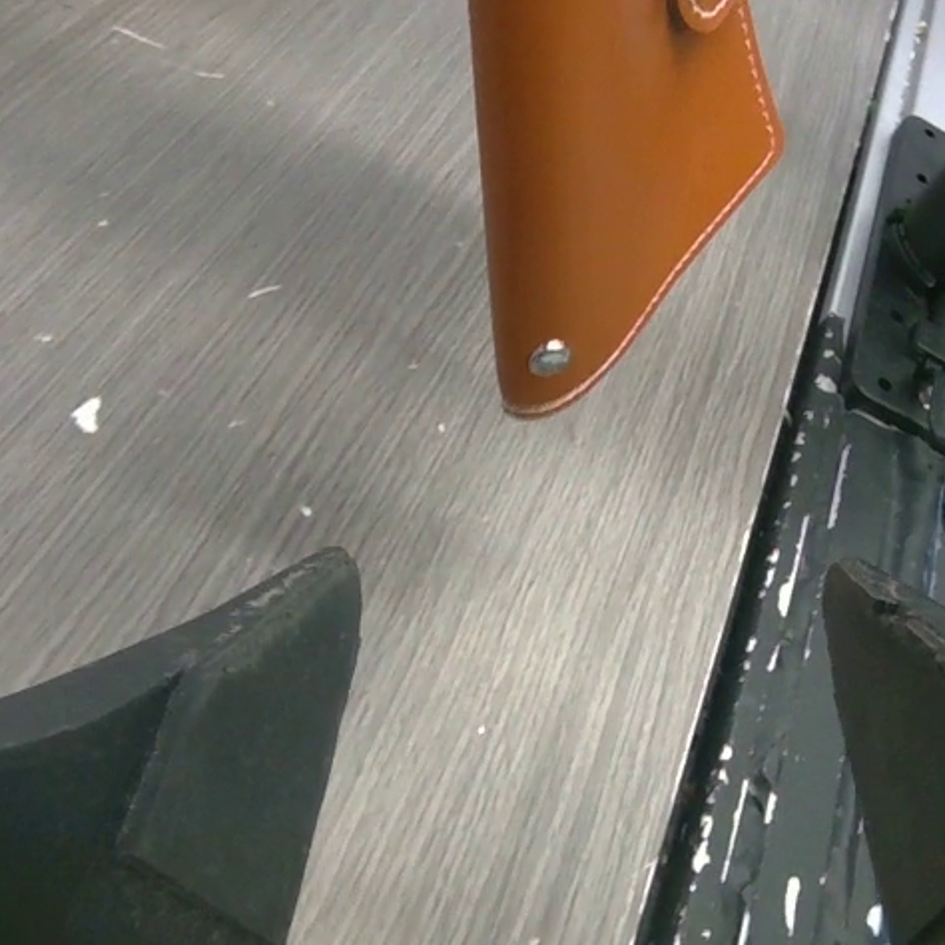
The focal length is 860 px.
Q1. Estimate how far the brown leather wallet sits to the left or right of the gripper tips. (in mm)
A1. right 6

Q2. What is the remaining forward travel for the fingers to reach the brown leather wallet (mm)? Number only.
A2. 41

